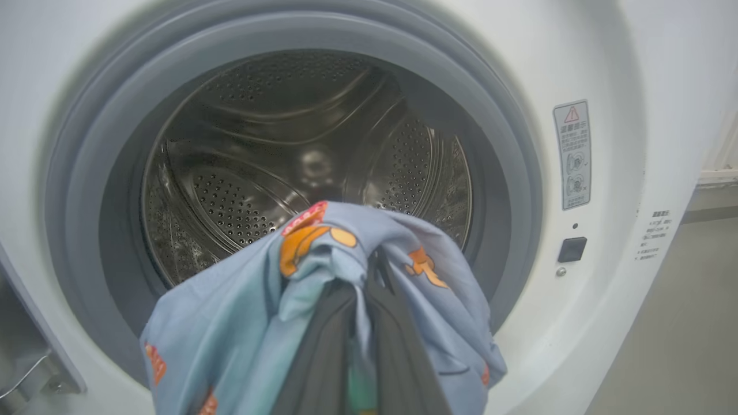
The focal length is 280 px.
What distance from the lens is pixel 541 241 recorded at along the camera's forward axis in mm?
221

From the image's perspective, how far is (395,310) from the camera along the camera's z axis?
0.071 m

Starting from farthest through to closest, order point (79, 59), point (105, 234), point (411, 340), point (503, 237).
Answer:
point (503, 237), point (105, 234), point (79, 59), point (411, 340)

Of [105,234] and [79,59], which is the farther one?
[105,234]

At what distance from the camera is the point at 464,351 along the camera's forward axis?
9.3cm

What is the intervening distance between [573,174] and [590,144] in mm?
23

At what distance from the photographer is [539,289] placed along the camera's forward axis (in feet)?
0.786

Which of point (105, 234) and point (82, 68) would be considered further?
point (105, 234)

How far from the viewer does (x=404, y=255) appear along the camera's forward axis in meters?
0.099

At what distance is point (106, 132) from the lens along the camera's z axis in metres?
0.126

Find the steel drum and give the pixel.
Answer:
(300, 162)

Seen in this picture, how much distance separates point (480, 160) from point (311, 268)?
0.161 m

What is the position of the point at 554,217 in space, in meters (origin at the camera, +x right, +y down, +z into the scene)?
(0.142, 0.012, 0.213)

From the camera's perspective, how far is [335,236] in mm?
83

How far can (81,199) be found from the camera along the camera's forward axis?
0.135 m

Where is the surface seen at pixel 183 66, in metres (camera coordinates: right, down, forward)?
(-0.083, -0.061, 0.124)

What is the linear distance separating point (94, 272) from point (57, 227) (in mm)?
35

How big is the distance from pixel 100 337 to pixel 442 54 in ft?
0.884
